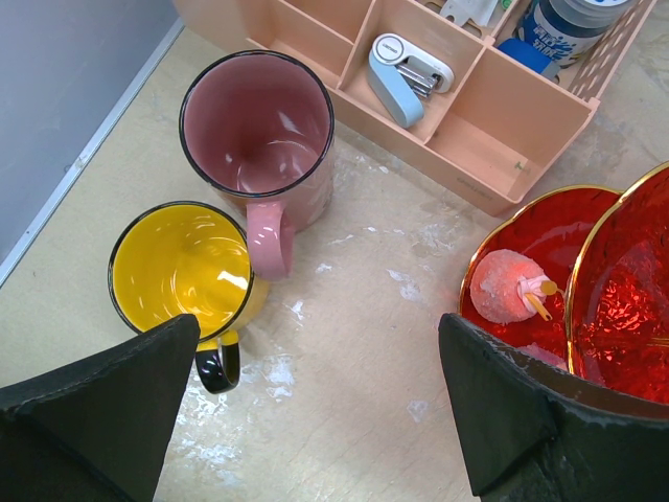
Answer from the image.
> From the camera's view, which way would the yellow mug @ x=180, y=258 have to be slid to move it away from the gripper, right or left?
Left.
> Say someone nudges the pink sweet straight toward the middle of the picture. Would it slide left or right?
Left.
> To get the pink sweet out of the picture by the shortest sideways route, do I slide it right or left?
Right.
> If horizontal pixel positions are counted from the image's right edge, is the yellow mug @ x=180, y=258's value smaller or larger than the gripper's?
Larger.
